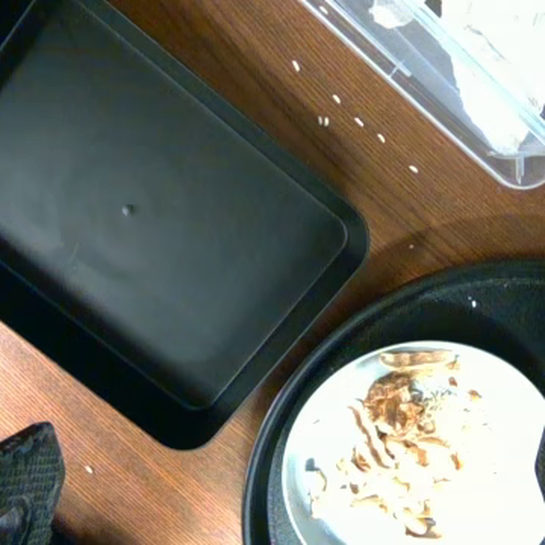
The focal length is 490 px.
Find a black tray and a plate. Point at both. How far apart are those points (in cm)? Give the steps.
Black tray: at (55, 165), depth ≈ 32.1 cm
Plate: at (500, 462), depth ≈ 33.7 cm
Offset across the image ≈ 36.0 cm
Depth offset = 33.7 − 32.1 = 1.6 cm
Distance = √(offset across the image² + depth offset²) = √(36.0² + 1.6²) = 36.0 cm
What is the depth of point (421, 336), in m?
0.332
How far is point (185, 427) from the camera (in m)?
0.328
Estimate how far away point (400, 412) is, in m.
0.331
